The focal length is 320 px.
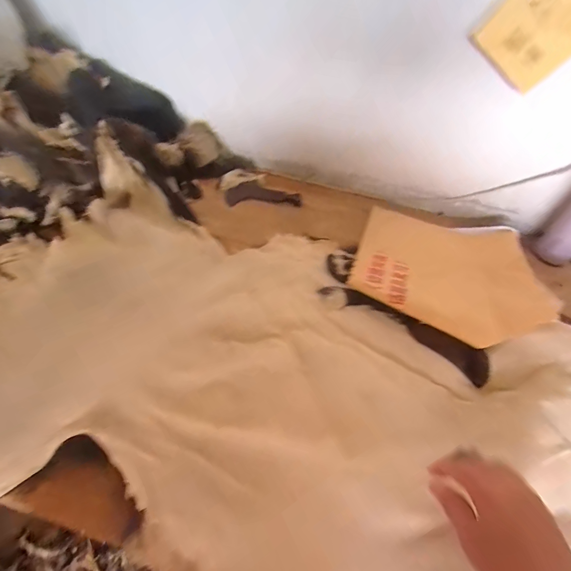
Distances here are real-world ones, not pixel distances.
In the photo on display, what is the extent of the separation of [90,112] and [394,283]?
0.73 meters

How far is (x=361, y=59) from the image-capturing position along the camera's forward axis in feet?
1.99

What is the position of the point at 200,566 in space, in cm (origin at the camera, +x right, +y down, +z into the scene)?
(-7.7, 25.3, 28.9)

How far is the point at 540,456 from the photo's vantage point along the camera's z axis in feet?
1.17

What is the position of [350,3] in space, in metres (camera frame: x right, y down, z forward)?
(0.110, -0.474, 0.540)

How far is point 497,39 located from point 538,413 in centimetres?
51.8

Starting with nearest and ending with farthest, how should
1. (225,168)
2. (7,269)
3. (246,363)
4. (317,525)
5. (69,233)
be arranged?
(317,525) → (246,363) → (7,269) → (69,233) → (225,168)

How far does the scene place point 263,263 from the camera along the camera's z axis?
546 mm

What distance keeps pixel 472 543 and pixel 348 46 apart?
28.26 inches

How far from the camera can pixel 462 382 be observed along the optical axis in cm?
43.3

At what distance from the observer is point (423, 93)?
0.65 m

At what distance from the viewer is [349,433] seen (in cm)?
37.5

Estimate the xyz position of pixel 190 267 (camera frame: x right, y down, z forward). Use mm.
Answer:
(-154, -29, 519)

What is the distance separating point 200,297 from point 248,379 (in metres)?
0.15

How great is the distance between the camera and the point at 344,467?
0.35 meters

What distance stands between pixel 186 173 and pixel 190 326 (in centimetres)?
41.6

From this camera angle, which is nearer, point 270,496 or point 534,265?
point 270,496

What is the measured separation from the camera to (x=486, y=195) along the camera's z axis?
0.69 m

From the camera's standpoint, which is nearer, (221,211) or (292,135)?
(221,211)

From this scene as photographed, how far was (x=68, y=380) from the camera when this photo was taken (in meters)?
0.39

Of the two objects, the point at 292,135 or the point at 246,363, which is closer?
the point at 246,363

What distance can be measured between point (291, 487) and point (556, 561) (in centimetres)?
21.5

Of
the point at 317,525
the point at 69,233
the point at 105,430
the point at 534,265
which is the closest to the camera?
the point at 317,525
